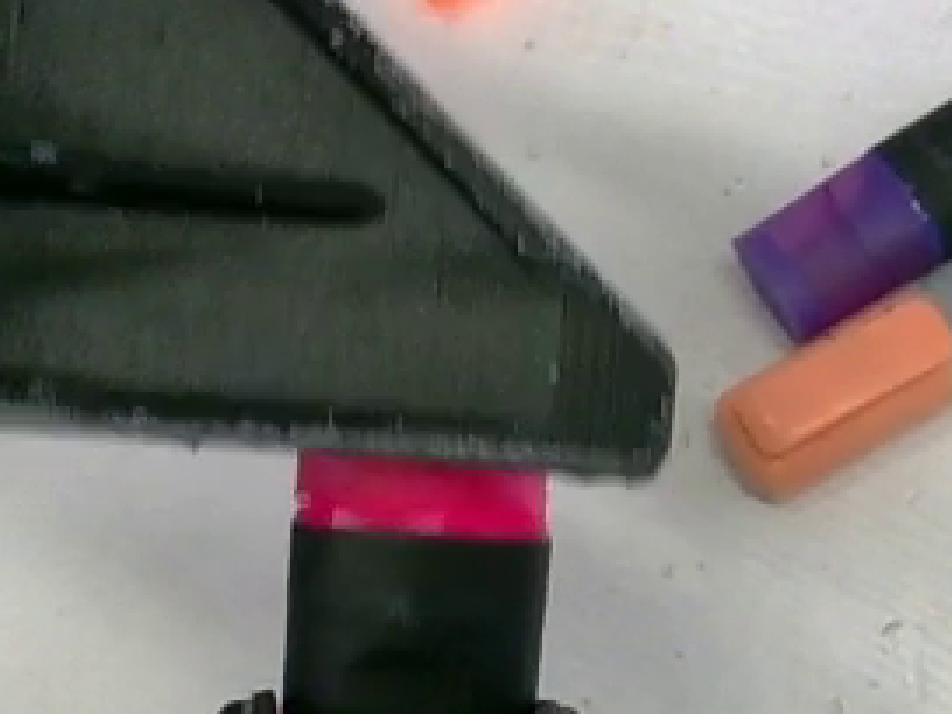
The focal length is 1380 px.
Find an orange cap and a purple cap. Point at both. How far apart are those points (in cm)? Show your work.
Orange cap: at (883, 372), depth ≈ 25.6 cm
Purple cap: at (859, 239), depth ≈ 26.5 cm
Difference in the image plane ≈ 2.7 cm
Depth difference = 26.5 - 25.6 = 0.9 cm
Distance = sqrt(difference in the image plane^2 + depth difference^2) = sqrt(2.7^2 + 0.9^2) = 2.8 cm
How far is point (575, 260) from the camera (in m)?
0.126
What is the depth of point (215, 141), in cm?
12.5
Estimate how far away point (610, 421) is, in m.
0.128
